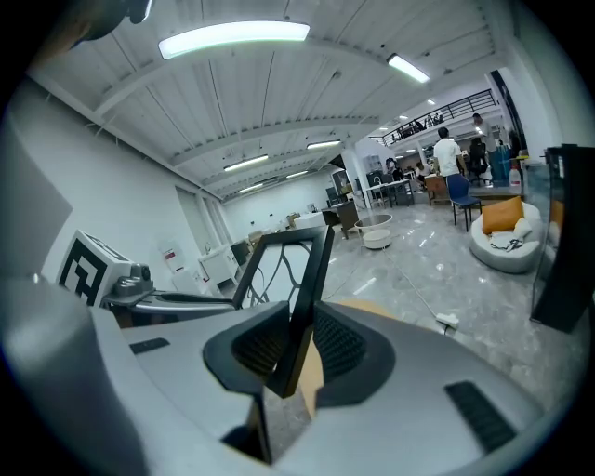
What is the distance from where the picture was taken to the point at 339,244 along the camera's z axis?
2.870m

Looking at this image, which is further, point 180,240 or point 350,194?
point 350,194

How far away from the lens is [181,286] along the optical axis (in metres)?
1.438

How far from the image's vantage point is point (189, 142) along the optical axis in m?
1.884

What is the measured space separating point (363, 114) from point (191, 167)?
4.665 metres

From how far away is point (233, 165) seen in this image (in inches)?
120.20

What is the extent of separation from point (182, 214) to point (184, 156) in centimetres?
114.4

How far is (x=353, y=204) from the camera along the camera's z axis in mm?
2932

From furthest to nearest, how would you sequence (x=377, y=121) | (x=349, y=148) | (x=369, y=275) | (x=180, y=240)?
(x=349, y=148), (x=377, y=121), (x=180, y=240), (x=369, y=275)

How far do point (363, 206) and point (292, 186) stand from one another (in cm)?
304.1

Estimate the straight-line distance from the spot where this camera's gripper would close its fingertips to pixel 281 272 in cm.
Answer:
3.7

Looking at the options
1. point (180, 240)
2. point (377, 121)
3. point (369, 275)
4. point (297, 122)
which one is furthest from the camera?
point (377, 121)

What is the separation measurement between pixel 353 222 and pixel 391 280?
1826 mm

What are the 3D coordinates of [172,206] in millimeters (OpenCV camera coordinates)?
(-2327, -512, 1983)

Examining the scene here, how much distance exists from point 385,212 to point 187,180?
5609 mm

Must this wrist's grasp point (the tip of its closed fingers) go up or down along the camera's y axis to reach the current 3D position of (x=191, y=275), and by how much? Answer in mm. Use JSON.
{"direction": "down", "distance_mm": 471}

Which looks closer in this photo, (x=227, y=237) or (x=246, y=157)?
(x=246, y=157)

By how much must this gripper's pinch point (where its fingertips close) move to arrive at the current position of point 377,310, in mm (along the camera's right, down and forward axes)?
(392, 324, 500)

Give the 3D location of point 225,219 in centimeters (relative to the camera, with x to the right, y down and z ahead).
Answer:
(-300.3, -60.6, 514.5)

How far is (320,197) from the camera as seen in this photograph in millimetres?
5828

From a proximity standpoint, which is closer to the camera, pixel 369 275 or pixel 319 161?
pixel 369 275

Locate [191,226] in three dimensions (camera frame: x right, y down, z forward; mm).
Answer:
(-2602, -207, 2813)

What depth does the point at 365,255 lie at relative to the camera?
206.1 centimetres

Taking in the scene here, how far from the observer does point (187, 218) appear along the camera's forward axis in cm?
274.3

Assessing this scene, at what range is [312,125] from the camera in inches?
108.04

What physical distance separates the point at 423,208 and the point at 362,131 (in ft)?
10.262

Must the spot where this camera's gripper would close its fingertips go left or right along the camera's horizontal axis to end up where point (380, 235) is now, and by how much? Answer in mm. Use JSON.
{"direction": "right", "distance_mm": 1259}
